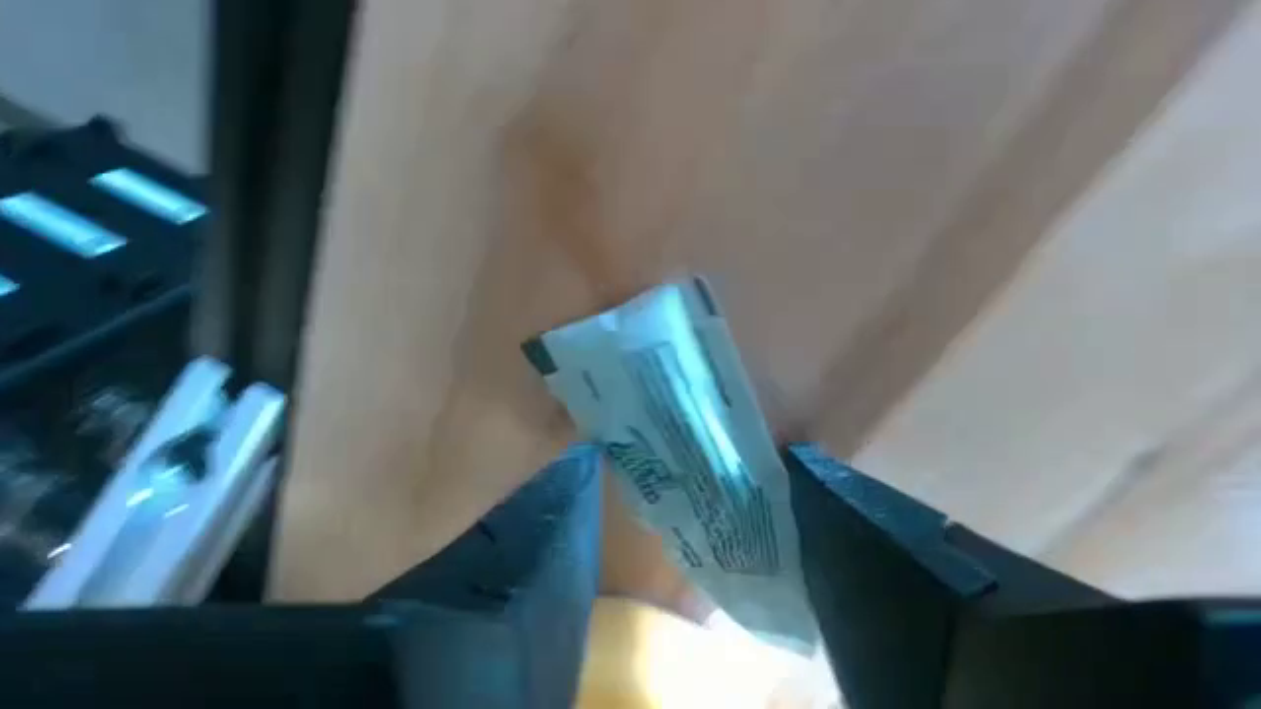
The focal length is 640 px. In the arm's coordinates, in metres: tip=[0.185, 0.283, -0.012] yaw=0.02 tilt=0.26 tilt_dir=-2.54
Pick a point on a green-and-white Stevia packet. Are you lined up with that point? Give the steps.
Green-and-white Stevia packet: pixel (678, 457)
Going straight down, the gripper lands at: (700, 466)
Error right in the picture ~ -0.003 m
Error up in the picture ~ 0.009 m
Picture right, in the arm's axes = (cos(yaw), sin(yaw)) = (cos(0.02), sin(0.02)) = (1.000, 0.020)
Picture up, in the arm's axes = (-sin(yaw), cos(yaw)) = (-0.020, 1.000)
Move = error right * picture right + error up * picture up = -0.003 * (1.000, 0.020) + 0.009 * (-0.020, 1.000) = (-0.003, 0.009) m
Goal = tip + move = (0.185, 0.283) + (-0.003, 0.009) = (0.182, 0.292) m
Distance to move = sqrt((-0.003)**2 + 0.009**2) = 0.009 m
Lined up (within 0.02 m)? 0.009 < 0.02, so yes
